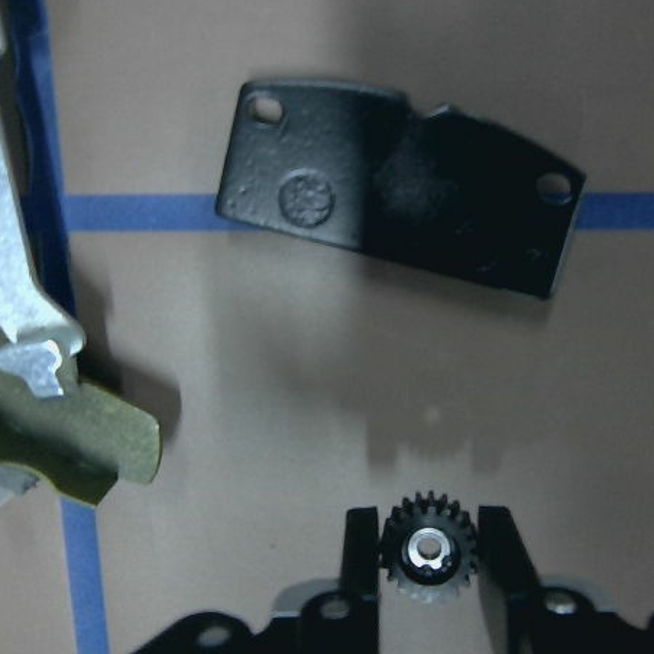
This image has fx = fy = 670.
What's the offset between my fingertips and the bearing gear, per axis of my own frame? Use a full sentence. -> Reaching the bearing gear means the fingers travel 0.1 cm to the left, 0.9 cm up and 1.2 cm back.
